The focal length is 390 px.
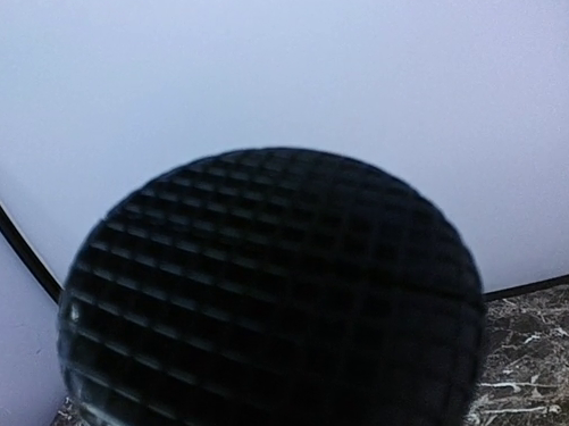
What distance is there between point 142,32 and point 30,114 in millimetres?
308

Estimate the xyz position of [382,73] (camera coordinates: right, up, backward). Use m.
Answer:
(0.124, 0.178, -0.464)

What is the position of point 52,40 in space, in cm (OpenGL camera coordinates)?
(-37.9, 28.8, -52.1)

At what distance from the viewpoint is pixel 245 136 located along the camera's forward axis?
1.820ft

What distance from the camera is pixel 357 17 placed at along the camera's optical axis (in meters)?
0.432

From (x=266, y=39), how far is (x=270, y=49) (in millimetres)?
15

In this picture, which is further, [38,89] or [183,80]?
[38,89]

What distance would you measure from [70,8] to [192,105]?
0.261 meters

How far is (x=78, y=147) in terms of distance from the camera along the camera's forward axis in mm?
628

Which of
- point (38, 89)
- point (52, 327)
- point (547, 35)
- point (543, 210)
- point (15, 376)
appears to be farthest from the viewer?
point (52, 327)

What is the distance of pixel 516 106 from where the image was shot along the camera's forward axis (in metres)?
0.439

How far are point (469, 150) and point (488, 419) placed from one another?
363 mm

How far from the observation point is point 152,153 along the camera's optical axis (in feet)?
1.981

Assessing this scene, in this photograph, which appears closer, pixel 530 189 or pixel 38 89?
pixel 530 189

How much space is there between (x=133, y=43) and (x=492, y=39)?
0.489 m

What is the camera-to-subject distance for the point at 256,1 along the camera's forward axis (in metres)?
0.445

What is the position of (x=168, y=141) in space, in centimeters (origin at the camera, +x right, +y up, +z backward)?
(-18.1, 11.3, -58.6)

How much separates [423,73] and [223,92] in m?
0.271

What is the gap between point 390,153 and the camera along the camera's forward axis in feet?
1.709

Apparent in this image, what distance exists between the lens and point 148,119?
57.2 cm

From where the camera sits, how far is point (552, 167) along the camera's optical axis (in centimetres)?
46.7

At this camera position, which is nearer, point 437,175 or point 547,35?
point 547,35

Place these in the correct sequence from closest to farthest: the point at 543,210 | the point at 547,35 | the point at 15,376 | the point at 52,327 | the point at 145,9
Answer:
the point at 547,35 < the point at 145,9 < the point at 543,210 < the point at 15,376 < the point at 52,327
